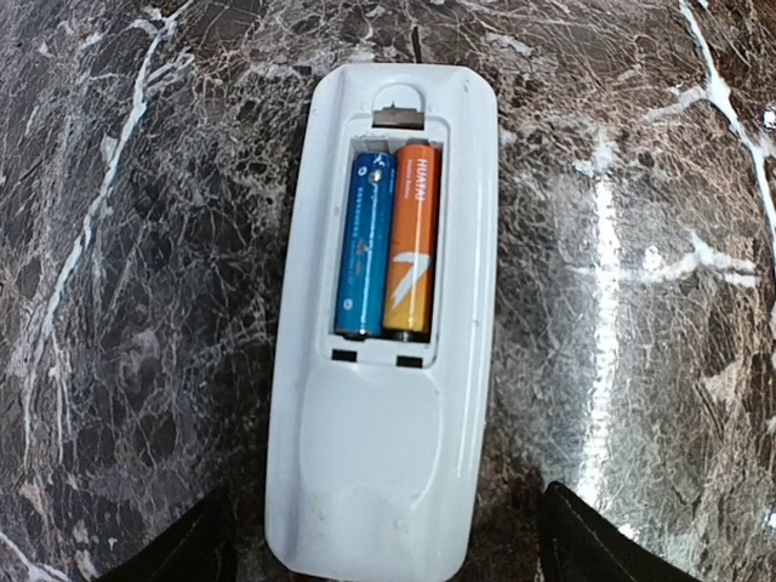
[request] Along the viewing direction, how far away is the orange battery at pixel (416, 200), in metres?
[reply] ~0.090 m
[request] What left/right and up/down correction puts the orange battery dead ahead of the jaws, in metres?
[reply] 0.006 m right, 0.069 m up
